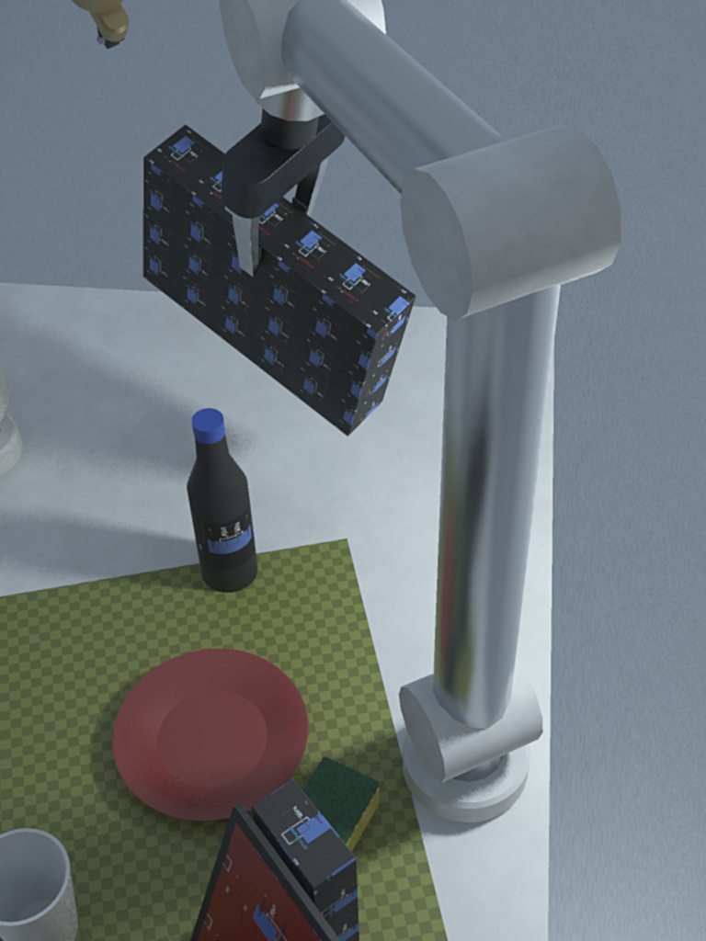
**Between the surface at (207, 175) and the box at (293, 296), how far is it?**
Approximately 0.14 meters.

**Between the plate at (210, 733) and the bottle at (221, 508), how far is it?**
Approximately 0.22 meters.

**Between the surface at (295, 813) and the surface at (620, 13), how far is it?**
Approximately 3.00 meters.

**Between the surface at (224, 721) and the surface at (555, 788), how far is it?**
Approximately 0.90 meters.

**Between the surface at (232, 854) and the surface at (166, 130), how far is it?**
Approximately 2.47 meters.

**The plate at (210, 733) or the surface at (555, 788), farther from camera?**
The surface at (555, 788).

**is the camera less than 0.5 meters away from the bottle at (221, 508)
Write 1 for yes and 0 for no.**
0

